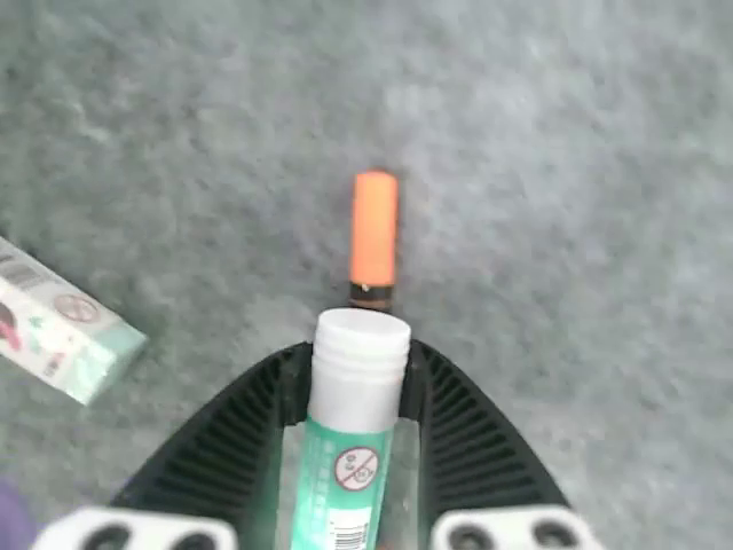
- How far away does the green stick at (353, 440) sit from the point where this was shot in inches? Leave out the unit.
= 4.5
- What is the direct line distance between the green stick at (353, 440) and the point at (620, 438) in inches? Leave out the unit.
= 3.0
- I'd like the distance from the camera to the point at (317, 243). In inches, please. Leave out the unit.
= 5.2
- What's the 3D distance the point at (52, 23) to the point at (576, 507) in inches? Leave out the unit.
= 7.2
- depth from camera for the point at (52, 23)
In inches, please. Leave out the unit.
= 4.9
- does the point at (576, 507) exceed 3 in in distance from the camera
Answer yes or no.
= yes
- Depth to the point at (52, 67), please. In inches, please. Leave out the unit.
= 5.0
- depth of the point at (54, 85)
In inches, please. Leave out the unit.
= 5.0
